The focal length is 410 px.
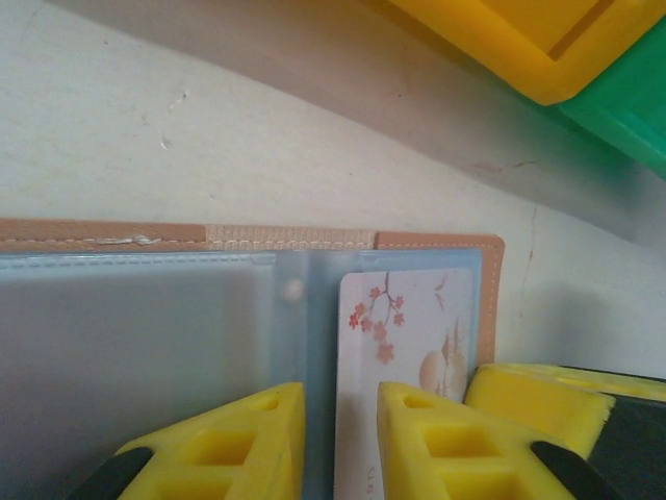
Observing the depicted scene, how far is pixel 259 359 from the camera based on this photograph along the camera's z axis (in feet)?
0.326

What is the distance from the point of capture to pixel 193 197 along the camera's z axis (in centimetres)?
9.2

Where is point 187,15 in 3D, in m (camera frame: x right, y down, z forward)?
(-0.032, -0.052, 0.090)

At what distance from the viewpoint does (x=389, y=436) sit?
7.5cm

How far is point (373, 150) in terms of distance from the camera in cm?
11.7

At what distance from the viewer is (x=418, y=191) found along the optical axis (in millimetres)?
126

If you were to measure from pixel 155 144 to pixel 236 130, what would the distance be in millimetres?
19

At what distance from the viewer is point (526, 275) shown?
0.154 meters

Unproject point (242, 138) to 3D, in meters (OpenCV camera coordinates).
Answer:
(-0.022, -0.027, 0.098)

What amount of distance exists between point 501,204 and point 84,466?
14.0cm

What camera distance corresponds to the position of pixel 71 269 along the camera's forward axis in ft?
0.263

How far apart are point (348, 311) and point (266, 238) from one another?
29mm

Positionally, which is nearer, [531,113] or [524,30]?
[524,30]

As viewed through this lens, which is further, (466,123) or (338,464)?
(466,123)

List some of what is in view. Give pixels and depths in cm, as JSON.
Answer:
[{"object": "white credit card", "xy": [401, 349], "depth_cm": 11.8}]

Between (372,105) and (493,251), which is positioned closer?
(372,105)

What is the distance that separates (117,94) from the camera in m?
0.084

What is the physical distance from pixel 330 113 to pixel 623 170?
157 mm
